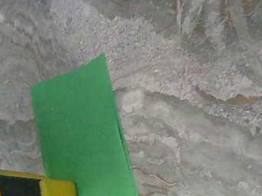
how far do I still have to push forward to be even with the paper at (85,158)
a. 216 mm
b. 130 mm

b. 130 mm

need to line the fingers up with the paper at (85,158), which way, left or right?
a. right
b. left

b. left

